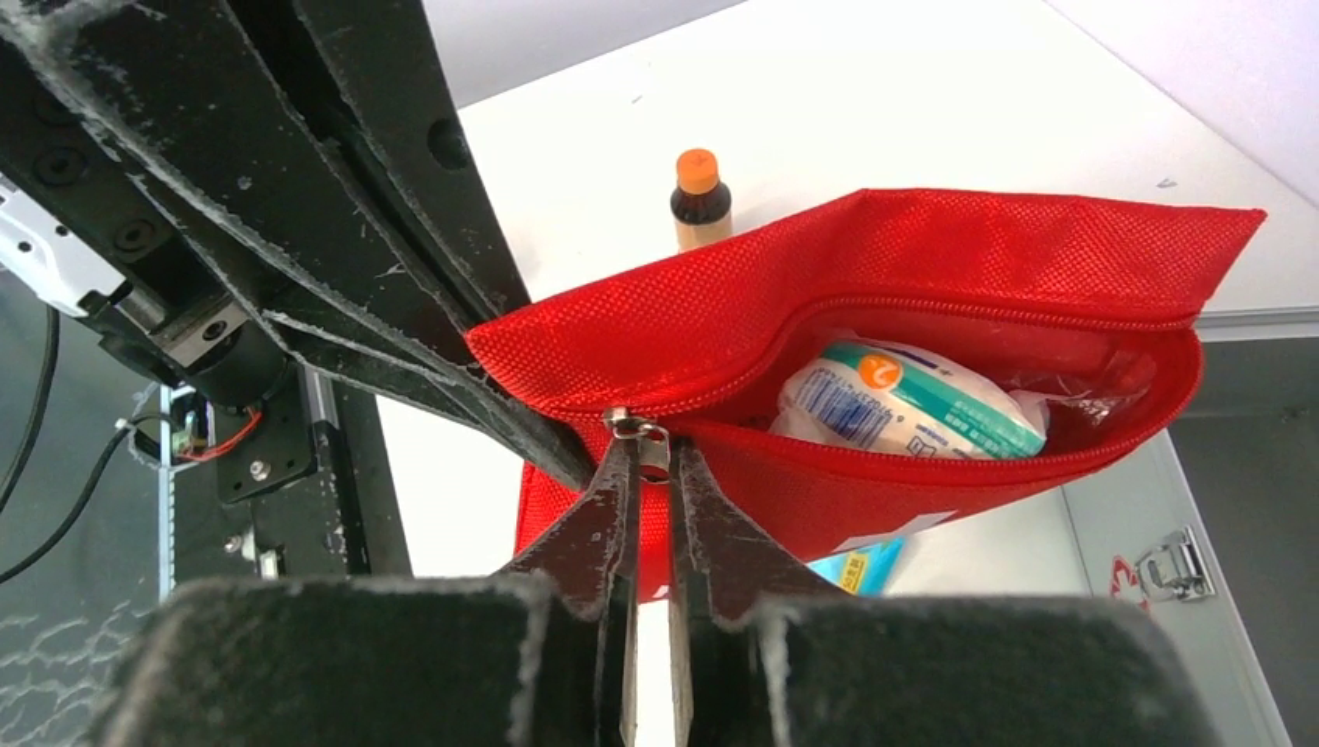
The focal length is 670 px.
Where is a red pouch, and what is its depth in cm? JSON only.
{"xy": [1055, 287], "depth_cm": 15.1}
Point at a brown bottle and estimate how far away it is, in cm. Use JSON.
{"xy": [702, 198], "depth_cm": 46.6}
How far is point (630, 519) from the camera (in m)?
0.096
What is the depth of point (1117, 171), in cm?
52.9
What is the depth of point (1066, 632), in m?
0.033
